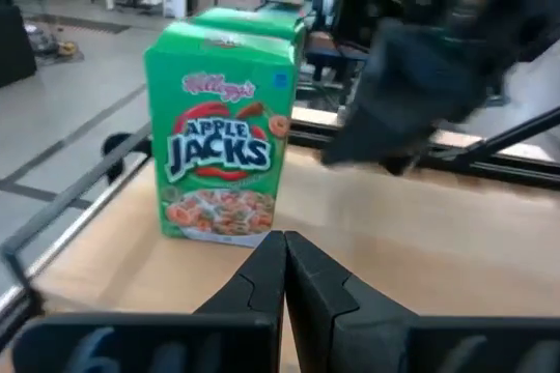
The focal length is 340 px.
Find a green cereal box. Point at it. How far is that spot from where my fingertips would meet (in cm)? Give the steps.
Where the fingertips would meet: at (287, 248), depth ≈ 11.0 cm
Green cereal box: at (223, 73), depth ≈ 17.2 cm
Ahead = object depth − fingertip depth = 17.2 − 11.0 = 6.2 cm
Right of the fingertips ≈ -2.7 cm
Down from the fingertips ≈ -7.9 cm
Straight-line distance = √(ahead² + right² + down²) = √(6.2² + (-2.7)² + (-7.9)²) = 10.4 cm
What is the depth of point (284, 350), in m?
0.169
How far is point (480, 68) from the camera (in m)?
0.167
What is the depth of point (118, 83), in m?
3.082
